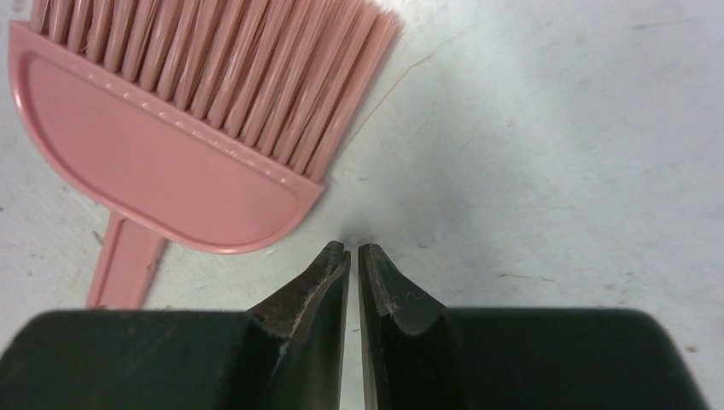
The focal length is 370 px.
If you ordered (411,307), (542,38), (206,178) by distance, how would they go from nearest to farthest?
1. (411,307)
2. (542,38)
3. (206,178)

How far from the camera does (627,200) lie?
13.9 cm

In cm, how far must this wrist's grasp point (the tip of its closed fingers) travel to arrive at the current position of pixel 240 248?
4.6

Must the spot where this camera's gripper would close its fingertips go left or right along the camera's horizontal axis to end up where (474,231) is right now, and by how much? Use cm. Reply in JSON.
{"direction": "right", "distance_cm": 4.9}

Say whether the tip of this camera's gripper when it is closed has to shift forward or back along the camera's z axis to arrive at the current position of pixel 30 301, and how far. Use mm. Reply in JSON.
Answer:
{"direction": "forward", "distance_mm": 31}

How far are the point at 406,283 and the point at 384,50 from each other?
80 mm

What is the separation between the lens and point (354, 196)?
14.7 centimetres

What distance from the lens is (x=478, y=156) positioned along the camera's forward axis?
13.8 cm

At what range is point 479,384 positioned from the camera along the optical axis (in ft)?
0.095

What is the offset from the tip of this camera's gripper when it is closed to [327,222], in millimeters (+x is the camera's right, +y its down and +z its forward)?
(-10, -11, 3)

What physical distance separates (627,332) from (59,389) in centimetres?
4.6

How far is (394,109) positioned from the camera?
0.135 meters

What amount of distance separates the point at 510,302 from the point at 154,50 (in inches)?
6.70

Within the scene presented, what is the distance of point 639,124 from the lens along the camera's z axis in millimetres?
130

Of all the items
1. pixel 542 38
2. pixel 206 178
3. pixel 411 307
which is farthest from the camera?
pixel 206 178

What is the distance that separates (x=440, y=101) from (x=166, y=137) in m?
0.103

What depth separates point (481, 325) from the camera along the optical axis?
0.032 meters

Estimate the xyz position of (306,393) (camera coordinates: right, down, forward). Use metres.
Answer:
(-0.009, 0.031, 0.060)

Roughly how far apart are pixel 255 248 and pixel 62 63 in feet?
0.319

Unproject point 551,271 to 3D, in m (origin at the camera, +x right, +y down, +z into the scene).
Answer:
(0.079, 0.028, 0.152)

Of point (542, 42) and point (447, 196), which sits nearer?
point (542, 42)

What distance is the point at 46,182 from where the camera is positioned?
15.6 cm

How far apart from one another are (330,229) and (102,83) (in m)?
0.100

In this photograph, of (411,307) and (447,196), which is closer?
(411,307)

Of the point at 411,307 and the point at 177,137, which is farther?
the point at 177,137

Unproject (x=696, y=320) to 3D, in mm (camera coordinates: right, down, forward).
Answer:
(143, 49, 155)

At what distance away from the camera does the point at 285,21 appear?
12.6 cm
